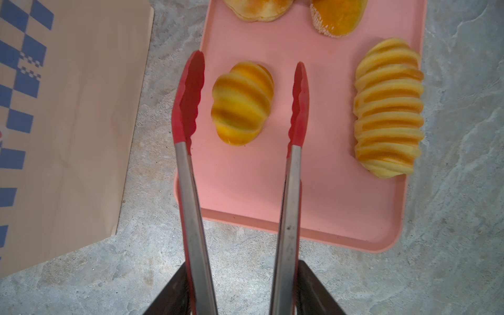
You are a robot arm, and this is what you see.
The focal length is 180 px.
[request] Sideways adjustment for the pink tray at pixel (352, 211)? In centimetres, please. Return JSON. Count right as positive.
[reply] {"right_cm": 13.5}
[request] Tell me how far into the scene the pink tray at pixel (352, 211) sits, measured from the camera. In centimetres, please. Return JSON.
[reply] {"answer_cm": 21.4}
